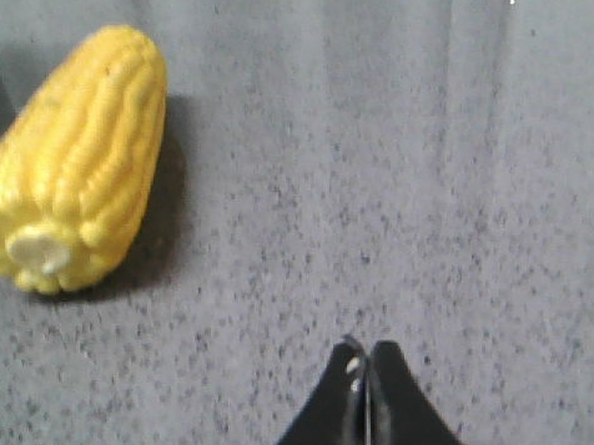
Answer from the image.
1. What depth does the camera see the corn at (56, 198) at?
18.2 centimetres
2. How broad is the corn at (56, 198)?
5.4 centimetres
